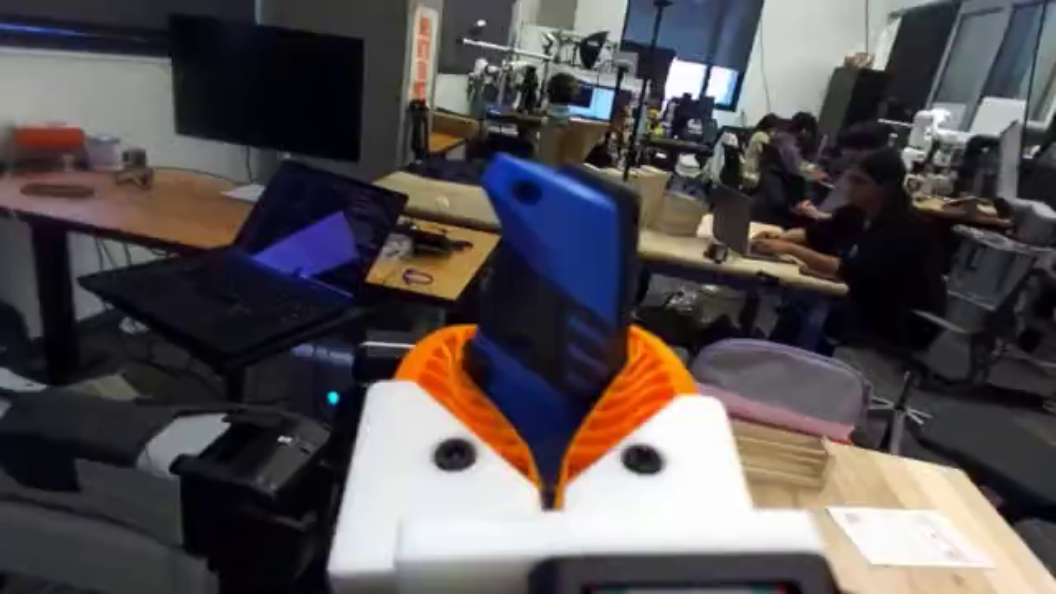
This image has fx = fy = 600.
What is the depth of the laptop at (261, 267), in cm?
89.9
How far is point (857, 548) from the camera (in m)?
0.70
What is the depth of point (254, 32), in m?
1.61
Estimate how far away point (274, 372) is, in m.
1.85
